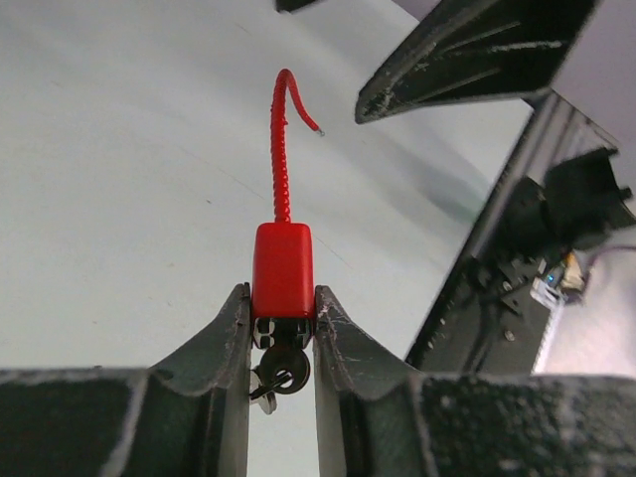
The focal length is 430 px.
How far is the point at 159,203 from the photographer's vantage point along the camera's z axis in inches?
16.60

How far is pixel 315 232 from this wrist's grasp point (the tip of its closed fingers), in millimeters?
323

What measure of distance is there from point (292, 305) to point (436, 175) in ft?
1.60

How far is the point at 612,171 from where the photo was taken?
1.414 feet

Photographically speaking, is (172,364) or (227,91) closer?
(172,364)

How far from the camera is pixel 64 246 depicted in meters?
0.37

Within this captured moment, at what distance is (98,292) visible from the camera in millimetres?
370

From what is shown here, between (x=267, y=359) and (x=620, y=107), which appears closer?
(x=267, y=359)

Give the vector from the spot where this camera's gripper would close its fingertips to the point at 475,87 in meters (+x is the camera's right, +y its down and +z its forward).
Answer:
(0.075, -0.081, 0.029)

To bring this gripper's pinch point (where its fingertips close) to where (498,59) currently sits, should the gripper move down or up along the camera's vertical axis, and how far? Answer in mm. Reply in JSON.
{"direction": "up", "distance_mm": 89}

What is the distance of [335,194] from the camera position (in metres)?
0.50

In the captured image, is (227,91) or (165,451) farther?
(227,91)

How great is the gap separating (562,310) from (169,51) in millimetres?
575

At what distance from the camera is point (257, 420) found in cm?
4.8

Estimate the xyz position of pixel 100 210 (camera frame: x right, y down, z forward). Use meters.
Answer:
(-0.209, -0.027, 0.399)

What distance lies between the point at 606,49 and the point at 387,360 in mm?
749

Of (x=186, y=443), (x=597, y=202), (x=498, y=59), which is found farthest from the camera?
(x=597, y=202)

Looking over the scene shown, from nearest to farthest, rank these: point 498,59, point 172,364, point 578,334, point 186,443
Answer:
point 186,443 → point 172,364 → point 498,59 → point 578,334

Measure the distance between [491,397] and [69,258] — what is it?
0.41 m

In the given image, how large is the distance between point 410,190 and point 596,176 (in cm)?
19.1

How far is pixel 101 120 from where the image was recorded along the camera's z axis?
0.44m

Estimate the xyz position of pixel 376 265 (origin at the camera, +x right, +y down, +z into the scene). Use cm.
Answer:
(6.4, 3.0, 48.0)

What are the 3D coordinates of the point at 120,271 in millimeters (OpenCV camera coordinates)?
(-182, 31, 383)

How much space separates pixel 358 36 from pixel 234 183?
32.2 centimetres

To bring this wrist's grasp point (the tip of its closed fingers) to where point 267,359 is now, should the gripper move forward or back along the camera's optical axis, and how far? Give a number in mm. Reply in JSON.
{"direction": "back", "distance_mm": 67}

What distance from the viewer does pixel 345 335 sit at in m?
0.10

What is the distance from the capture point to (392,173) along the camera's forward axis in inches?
21.30
